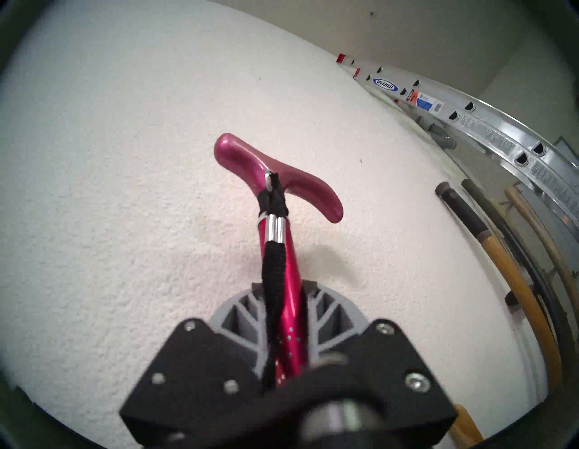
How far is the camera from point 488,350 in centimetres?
25.4

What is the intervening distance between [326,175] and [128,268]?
10.78 inches

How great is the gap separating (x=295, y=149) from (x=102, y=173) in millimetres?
251

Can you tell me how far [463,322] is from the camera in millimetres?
263

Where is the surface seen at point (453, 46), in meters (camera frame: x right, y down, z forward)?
(1.598, -1.705, 1.638)

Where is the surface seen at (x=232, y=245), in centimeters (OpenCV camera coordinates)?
(-4.6, 1.8, 18.3)

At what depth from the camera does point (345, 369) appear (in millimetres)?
57

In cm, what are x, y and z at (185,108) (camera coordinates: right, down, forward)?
(-13.6, -15.3, 27.4)

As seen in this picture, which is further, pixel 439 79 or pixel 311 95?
pixel 439 79

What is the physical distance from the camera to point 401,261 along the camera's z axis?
0.280 meters

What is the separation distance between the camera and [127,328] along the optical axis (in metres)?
0.114

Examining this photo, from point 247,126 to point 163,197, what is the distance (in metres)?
0.187

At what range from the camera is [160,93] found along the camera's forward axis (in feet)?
0.892

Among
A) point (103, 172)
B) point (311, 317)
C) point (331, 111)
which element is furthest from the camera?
point (331, 111)

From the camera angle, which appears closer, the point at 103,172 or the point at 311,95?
the point at 103,172

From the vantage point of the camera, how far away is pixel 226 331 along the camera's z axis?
78 millimetres

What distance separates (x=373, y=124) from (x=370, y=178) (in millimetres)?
390

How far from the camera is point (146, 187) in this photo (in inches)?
7.00

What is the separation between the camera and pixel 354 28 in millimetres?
1521

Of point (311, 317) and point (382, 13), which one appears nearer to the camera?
point (311, 317)

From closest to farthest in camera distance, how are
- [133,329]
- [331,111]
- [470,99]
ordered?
[133,329] → [331,111] → [470,99]

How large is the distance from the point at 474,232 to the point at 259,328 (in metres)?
0.558

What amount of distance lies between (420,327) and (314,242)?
152 mm
